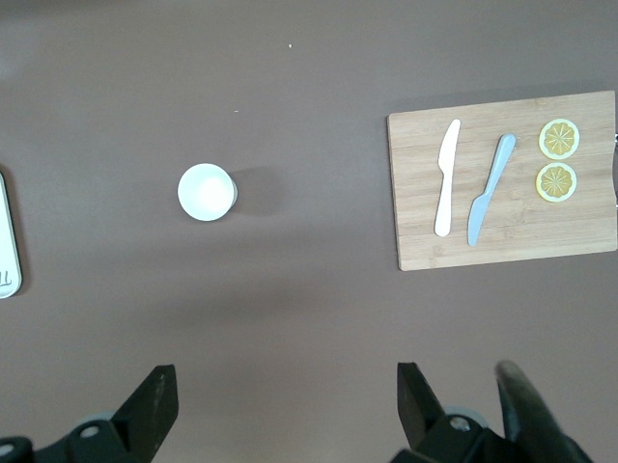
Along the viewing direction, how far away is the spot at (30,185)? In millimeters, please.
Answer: That's 589 millimeters.
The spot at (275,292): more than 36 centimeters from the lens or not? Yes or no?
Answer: Yes
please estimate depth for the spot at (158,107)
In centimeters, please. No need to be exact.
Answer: That's 57 centimeters.
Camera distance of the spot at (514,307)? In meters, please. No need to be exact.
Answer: Its depth is about 0.58 meters.
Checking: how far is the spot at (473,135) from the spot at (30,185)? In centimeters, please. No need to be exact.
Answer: Just about 69 centimeters.
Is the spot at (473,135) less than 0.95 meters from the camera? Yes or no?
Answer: Yes
